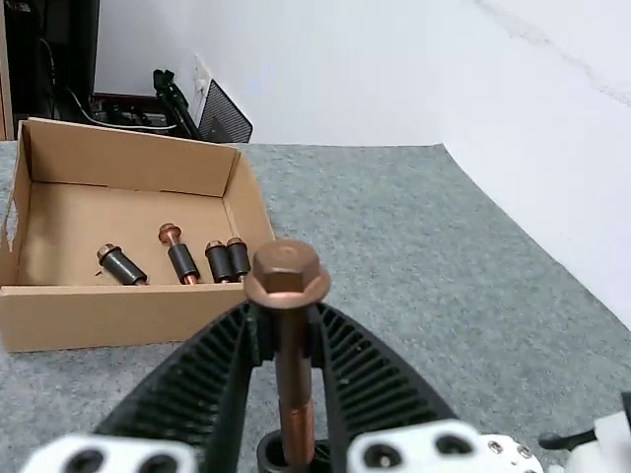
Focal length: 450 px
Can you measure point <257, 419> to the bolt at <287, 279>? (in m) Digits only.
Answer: 0.258
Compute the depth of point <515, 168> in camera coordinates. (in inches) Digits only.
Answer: 25.0
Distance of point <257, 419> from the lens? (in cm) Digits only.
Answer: 33.2
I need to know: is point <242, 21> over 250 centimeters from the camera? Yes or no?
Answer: No.
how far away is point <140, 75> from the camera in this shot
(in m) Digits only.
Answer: 1.431
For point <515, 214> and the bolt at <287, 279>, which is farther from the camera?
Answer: point <515, 214>
